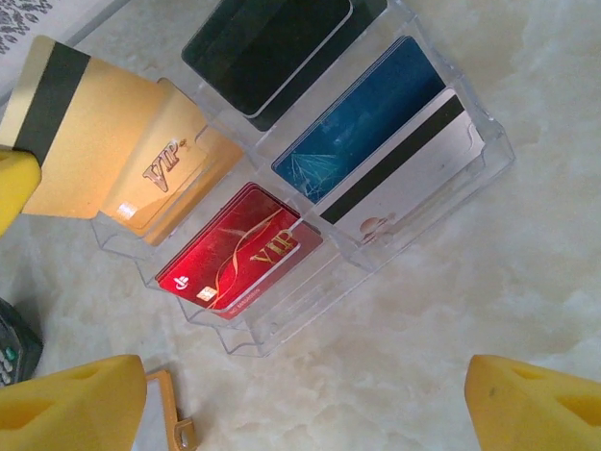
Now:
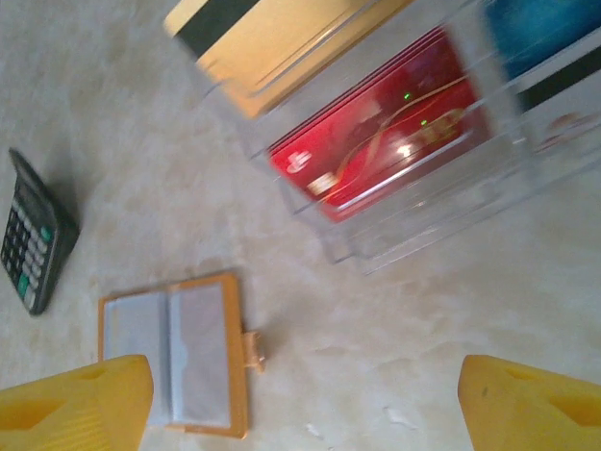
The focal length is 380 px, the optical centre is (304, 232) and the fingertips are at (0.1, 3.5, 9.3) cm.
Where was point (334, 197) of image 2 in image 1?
[220, 301]
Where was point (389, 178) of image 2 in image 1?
[256, 282]
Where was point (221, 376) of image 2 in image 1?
out of view
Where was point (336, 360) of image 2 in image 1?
[252, 434]
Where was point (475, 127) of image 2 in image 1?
[305, 238]
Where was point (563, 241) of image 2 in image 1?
[394, 311]
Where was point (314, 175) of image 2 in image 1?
[199, 288]
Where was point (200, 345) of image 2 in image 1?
[147, 439]
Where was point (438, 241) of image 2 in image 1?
[313, 321]
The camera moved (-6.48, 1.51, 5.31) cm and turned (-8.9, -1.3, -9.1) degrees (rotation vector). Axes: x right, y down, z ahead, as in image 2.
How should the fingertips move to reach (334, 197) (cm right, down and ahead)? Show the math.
Match in image 1: (220, 301)
Lens distortion: small
Without the rotation = (220, 301) rotated by (8.9, 1.3, 9.1) degrees = (225, 228)
Parallax in x = 225 - 334 = -109 px
Pixels from centre = 225 - 304 = -79 px
Depth = (focal length × move right - pixels from centre × move ahead) / parallax = (380 × (-6.48) - (-79) × 5.31) / (-109) = (-2462.4 - (-419.49)) / (-109) = -2042.91 / (-109) = 18.7 cm
Right of the camera = (x - centre x) × depth / focal length = (334 - 304) × 18.7 / 380 = 1.5 cm
Down from the camera = (y - centre y) × depth / focal length = (197 - 232) × 18.7 / 380 = -1.7 cm
From the fingertips = (right, down, depth) - fingertips = (1.5, -1.7, 18.7) - (0.1, 3.5, 9.3) = (1.4, -5.2, 9.4) cm
Between the fingers? no
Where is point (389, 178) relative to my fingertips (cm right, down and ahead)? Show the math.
Match in image 1: (256, 282)
Lens distortion: small
Without the rotation = (256, 282) rotated by (8.9, 1.3, 9.1) degrees = (262, 215)
Parallax in x = 262 - 389 = -127 px
Pixels from centre = 262 - 304 = -42 px
Depth = (focal length × move right - pixels from centre × move ahead) / parallax = (380 × (-6.48) - (-42) × 5.31) / (-127) = (-2462.4 - (-223.02)) / (-127) = -2239.38 / (-127) = 17.6 cm
Right of the camera = (x - centre x) × depth / focal length = (389 - 304) × 17.6 / 380 = 3.9 cm
Down from the camera = (y - centre y) × depth / focal length = (178 - 232) × 17.6 / 380 = -2.5 cm
From the fingertips = (right, down, depth) - fingertips = (3.9, -2.5, 17.6) - (0.1, 3.5, 9.3) = (3.8, -6.0, 8.3) cm
Between the fingers? no
